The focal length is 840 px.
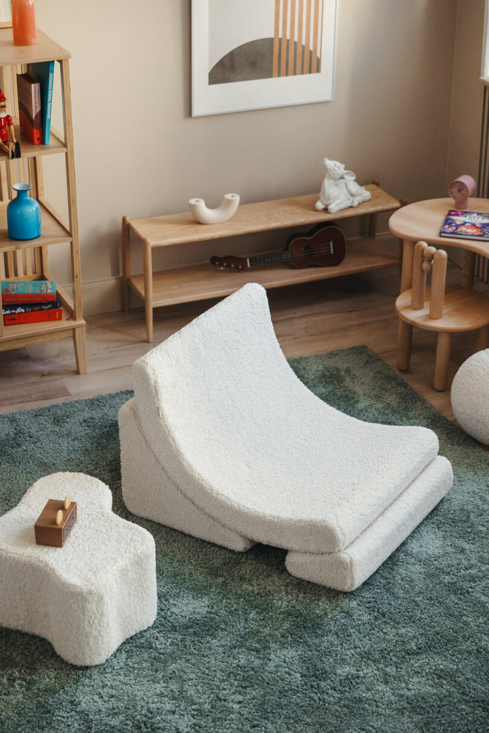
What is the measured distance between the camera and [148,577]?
2121 mm

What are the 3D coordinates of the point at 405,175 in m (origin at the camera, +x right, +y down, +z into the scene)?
(0.82, -0.97, 4.29)

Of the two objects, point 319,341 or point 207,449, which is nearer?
point 207,449

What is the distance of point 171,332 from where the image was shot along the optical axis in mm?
3770

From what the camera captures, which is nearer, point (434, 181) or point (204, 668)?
point (204, 668)

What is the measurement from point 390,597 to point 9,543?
102 centimetres

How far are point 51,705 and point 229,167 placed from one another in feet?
8.50

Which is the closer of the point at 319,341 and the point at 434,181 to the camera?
the point at 319,341

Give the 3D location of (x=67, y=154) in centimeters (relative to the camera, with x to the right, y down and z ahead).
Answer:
(-64, -77, 306)

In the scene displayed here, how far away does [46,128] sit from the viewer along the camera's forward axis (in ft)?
9.93

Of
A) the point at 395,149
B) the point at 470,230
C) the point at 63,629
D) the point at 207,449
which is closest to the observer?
the point at 63,629

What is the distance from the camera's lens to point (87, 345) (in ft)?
12.0

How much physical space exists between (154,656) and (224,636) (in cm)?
19

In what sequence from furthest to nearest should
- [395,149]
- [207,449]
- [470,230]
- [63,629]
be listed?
[395,149] > [470,230] > [207,449] > [63,629]

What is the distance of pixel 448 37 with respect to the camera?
407 centimetres

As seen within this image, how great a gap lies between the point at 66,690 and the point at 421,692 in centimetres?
85

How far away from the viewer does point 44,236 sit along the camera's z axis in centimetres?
319

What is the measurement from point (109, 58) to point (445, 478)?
216 centimetres

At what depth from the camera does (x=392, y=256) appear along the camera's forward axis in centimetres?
404

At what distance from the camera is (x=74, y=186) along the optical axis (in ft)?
10.2

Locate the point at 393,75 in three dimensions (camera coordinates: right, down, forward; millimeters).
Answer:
(715, -1392, 4035)

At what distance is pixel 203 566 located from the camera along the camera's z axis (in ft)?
7.91

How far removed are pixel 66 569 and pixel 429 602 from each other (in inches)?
38.7
